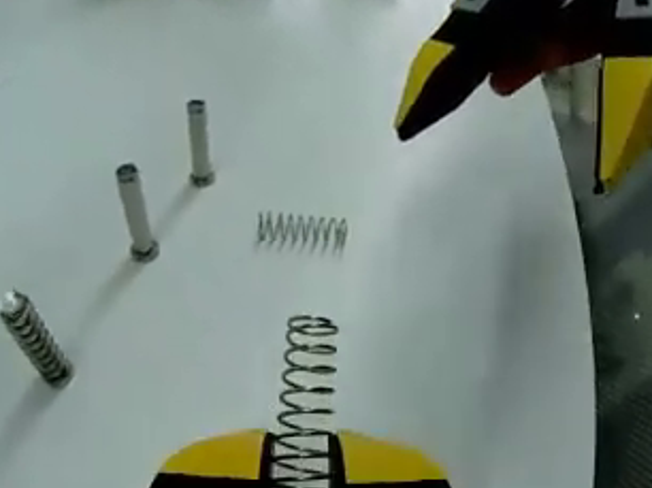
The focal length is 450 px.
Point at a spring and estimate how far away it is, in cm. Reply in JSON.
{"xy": [280, 229], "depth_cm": 27.3}
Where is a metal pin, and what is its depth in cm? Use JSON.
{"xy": [128, 175], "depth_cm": 21.0}
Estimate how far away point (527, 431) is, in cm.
18.4
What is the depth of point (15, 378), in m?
0.18
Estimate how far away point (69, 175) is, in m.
0.30
